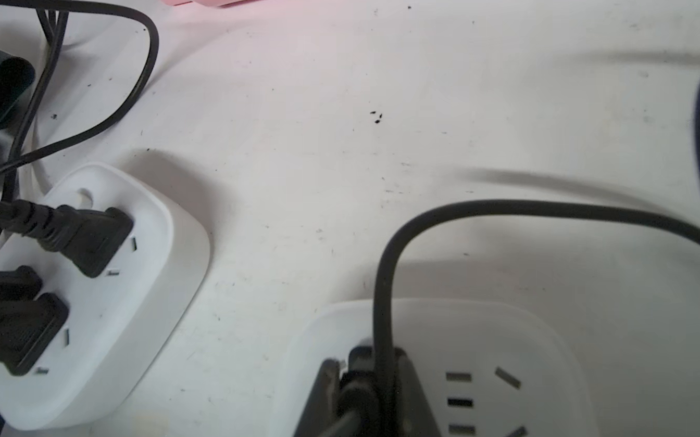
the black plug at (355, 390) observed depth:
0.09 metres
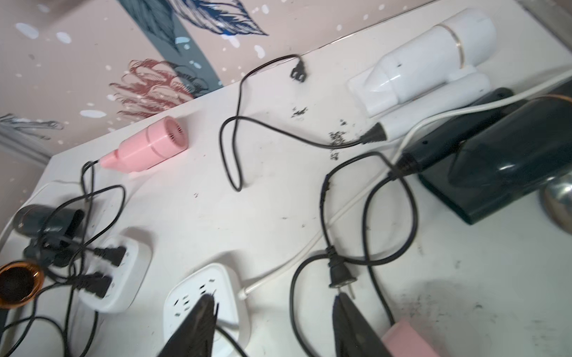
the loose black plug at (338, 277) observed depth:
0.26 metres
